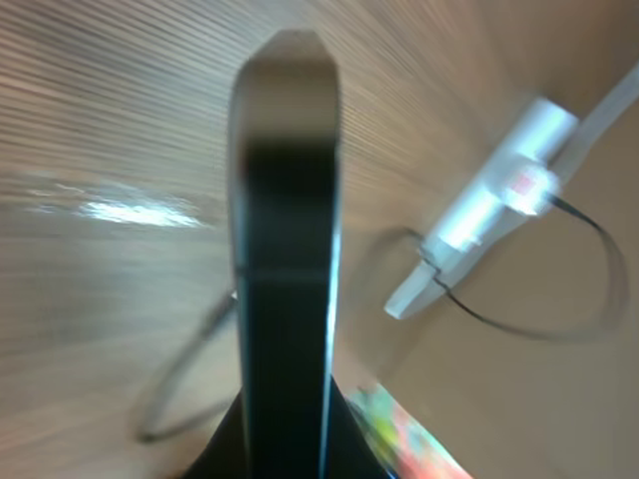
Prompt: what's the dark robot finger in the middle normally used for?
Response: gripping and holding things

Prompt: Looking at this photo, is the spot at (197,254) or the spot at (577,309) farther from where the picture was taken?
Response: The spot at (577,309).

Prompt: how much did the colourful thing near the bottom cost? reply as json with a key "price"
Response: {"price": "can't tell from the photo"}

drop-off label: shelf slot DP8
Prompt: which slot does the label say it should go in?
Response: DP8

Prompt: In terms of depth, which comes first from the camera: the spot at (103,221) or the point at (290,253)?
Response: The point at (290,253).

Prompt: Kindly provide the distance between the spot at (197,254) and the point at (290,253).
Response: Around 18.1 cm.

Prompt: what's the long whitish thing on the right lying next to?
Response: a thin dark looped cord

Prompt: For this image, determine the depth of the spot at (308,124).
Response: Around 4.3 cm.

